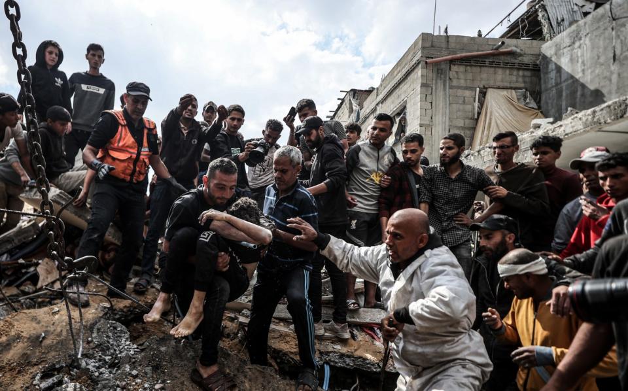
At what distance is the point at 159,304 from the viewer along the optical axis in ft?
10.9

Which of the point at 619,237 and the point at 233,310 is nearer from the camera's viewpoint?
the point at 619,237

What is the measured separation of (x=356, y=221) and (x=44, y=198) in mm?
3051

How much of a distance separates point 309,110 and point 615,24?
1038 centimetres

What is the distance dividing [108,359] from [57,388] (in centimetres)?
45

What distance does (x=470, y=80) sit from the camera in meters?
14.1

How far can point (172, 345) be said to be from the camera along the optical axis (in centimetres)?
342

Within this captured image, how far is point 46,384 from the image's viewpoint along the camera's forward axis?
288cm

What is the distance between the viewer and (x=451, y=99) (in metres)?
14.0

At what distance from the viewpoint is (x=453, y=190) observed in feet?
13.6

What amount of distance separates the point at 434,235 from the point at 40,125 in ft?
16.3

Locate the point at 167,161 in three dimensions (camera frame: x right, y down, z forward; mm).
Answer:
(-1936, -446, 4988)

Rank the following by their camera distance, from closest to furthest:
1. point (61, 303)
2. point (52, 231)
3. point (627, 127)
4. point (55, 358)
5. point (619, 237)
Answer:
point (619, 237) < point (52, 231) < point (55, 358) < point (61, 303) < point (627, 127)

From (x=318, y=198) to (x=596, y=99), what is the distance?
37.4 feet

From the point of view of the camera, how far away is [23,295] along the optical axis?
169 inches

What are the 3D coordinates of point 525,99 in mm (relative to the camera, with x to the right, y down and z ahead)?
(8028, -3636, 14289)

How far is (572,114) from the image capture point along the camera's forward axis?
692 cm

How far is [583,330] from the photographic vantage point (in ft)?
5.11

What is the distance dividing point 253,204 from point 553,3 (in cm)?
1627

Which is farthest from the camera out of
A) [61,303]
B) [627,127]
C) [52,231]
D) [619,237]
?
[627,127]

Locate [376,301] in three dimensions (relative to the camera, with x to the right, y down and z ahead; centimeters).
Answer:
(85, 143, 511)

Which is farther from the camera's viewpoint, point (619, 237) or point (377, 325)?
point (377, 325)
